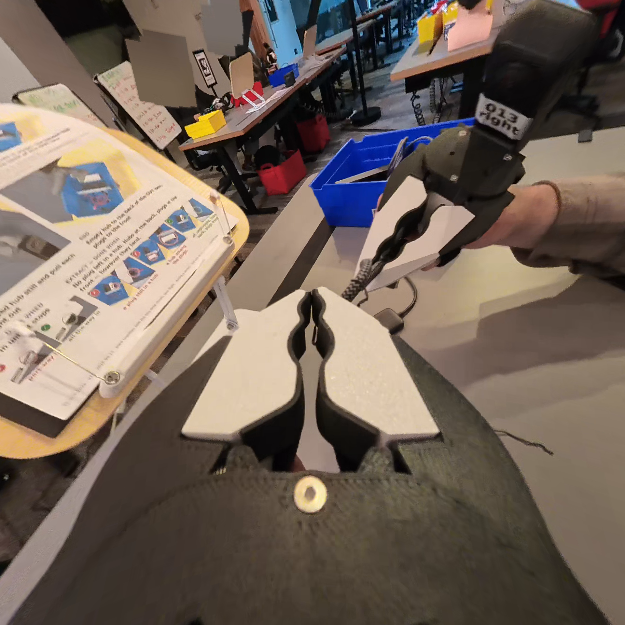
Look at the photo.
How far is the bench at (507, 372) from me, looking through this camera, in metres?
0.297 m

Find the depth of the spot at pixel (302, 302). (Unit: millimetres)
113 mm

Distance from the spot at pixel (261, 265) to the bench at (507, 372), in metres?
0.474 m

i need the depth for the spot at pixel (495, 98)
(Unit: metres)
0.176 m

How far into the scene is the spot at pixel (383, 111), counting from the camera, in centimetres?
341.0 cm

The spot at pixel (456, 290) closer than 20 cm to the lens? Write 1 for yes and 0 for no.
0

